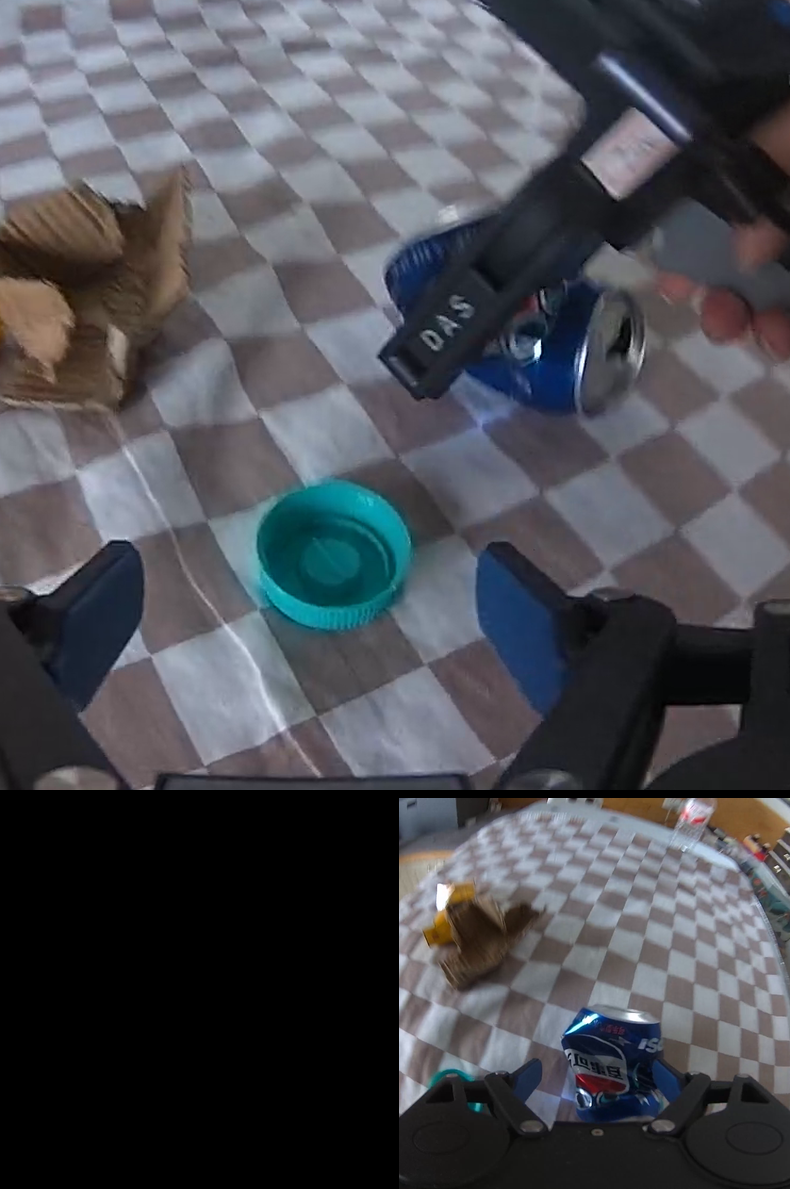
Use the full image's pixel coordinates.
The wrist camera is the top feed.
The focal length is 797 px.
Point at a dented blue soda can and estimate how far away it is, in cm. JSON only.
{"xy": [534, 342], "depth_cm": 28.9}
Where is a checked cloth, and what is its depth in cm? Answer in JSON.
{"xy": [54, 451], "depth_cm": 28.6}
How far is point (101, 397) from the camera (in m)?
0.295
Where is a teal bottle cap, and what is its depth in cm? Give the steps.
Position in the image: (334, 555)
Edge pixels: (254, 556), (412, 556)
Size in the image = 412 - 254 = 158 px
Real size: about 5.0 cm
Depth = focal length * real size / size in the image = 797 * 5.0 / 158 = 25.2 cm
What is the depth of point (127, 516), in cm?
26.6
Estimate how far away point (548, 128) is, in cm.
50.7
